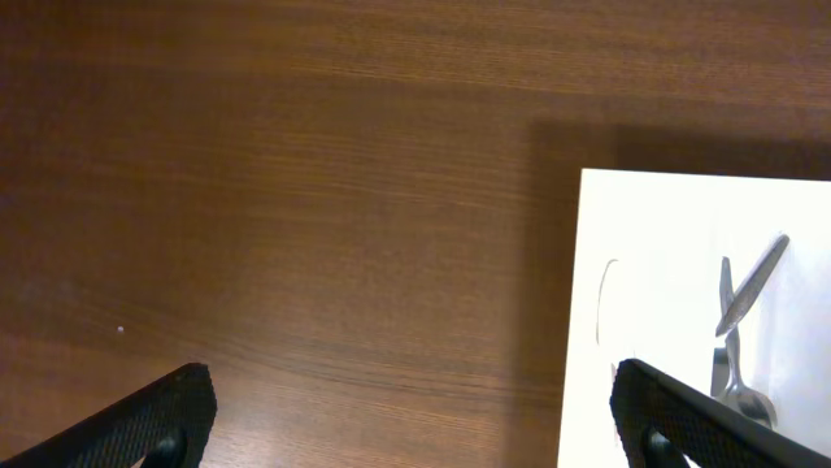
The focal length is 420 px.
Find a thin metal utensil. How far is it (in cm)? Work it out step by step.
Position in the image: (751, 287)
Edge pixels: (720, 335), (786, 236)
Size in pixels = sqrt((786 - 720)^2 + (335 - 236)^2) = 119 px
Actual size: about 8.9 cm
Depth = focal length * actual size / size in pixels = 420 * 8.9 / 119 = 31.4 cm
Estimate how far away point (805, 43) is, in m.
0.319
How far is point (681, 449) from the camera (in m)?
0.073
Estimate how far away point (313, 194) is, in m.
0.375
